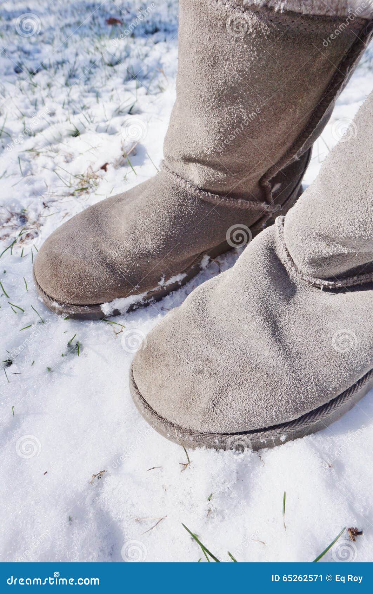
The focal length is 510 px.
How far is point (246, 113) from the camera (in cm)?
30.2
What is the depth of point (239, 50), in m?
0.28
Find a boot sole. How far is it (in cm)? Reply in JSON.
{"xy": [153, 292], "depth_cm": 39.8}
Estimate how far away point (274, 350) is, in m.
0.29
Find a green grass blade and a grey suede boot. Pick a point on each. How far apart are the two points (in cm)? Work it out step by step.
Green grass blade: at (201, 544), depth ≈ 28.4 cm
Grey suede boot: at (275, 321), depth ≈ 30.1 cm
Difference in the image plane ≈ 13.2 cm
Depth difference = 30.1 − 28.4 = 1.7 cm
Straight-line distance = √(difference in the image plane² + depth difference²) = √(13.2² + 1.7²) = 13.3 cm
